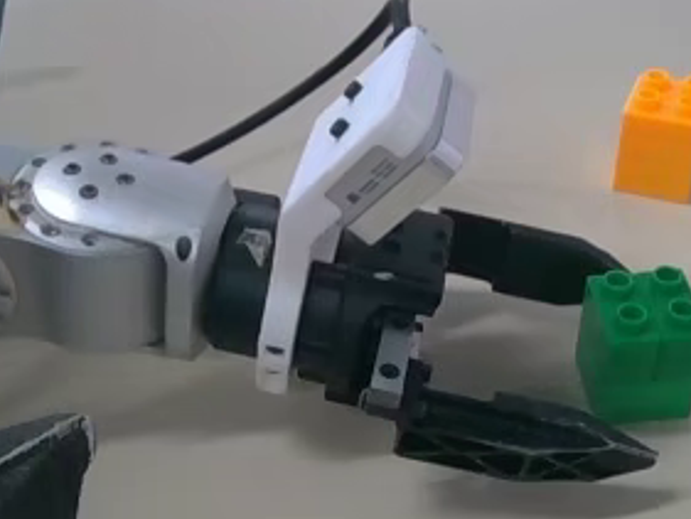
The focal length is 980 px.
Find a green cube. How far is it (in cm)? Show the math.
Position in the image: (643, 348)
Edges: (639, 273), (648, 418)
Size in pixels = √((648 - 639)² + (418 - 273)²) = 145 px
Physical size ≈ 4.4 cm
Depth = focal length · physical size / size in pixels = 980 · 4.4 / 145 = 29.7 cm
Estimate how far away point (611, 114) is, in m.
0.430
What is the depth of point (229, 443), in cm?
30.9
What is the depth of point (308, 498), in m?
0.291
